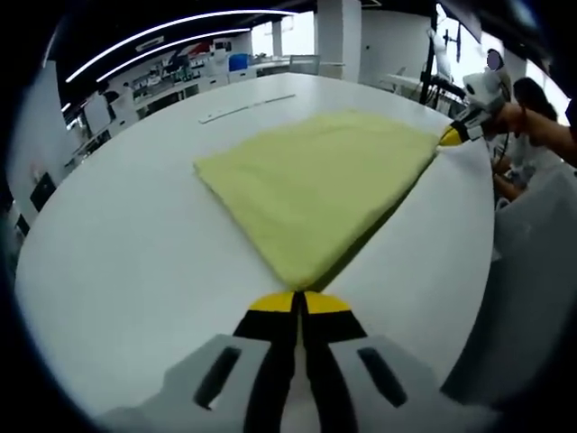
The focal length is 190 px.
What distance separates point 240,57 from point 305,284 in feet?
9.05

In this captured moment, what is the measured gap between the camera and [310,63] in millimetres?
2083

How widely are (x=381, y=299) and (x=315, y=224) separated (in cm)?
8.1

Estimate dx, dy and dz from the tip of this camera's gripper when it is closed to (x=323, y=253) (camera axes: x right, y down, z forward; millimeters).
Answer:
(22, -21, 14)

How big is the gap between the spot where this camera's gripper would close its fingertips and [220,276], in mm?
60

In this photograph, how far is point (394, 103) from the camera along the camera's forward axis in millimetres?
493

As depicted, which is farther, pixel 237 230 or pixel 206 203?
pixel 206 203

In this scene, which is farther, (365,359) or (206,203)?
(206,203)

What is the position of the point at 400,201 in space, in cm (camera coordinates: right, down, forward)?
(11.4, -1.3, 18.7)

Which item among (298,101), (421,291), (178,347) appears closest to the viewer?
(178,347)

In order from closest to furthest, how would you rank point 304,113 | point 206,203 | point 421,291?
point 421,291 → point 206,203 → point 304,113

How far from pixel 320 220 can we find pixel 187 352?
152 mm

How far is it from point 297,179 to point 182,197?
0.14 meters

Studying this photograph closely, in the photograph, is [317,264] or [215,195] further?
[215,195]

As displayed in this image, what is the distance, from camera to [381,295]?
123mm

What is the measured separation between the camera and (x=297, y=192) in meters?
0.19

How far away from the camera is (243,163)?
23.6 cm

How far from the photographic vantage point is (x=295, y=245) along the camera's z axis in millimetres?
144

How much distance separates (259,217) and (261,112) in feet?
1.13

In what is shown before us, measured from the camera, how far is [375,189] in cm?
18.6

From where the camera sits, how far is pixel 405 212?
0.18 metres

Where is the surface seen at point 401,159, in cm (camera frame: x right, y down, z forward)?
(15.3, -7.9, 23.9)

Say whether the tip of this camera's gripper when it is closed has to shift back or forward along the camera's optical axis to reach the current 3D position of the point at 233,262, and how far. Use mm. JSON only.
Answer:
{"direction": "forward", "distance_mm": 22}

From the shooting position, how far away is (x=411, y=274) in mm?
131

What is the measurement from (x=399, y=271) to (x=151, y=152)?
1.606 feet

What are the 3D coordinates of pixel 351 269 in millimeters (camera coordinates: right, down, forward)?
(42, 43, 139)

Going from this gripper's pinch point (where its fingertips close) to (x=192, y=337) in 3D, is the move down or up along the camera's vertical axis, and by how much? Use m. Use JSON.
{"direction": "down", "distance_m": 0.040}
